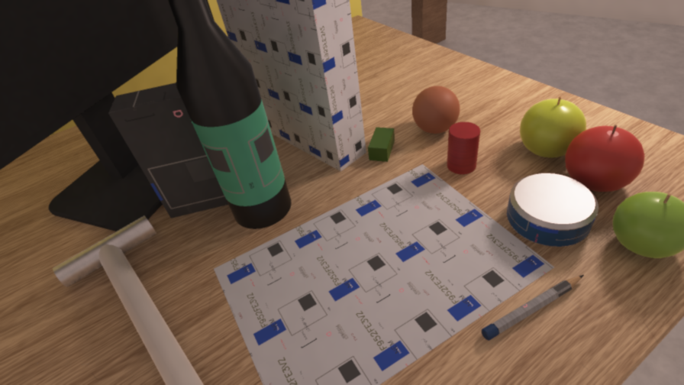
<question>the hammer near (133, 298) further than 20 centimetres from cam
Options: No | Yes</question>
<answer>Yes</answer>
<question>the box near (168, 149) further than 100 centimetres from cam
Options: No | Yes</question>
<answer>No</answer>
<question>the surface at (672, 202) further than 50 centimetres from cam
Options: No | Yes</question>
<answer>No</answer>
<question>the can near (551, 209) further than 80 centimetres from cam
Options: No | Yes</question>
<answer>No</answer>
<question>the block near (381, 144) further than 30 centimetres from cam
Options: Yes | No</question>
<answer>Yes</answer>
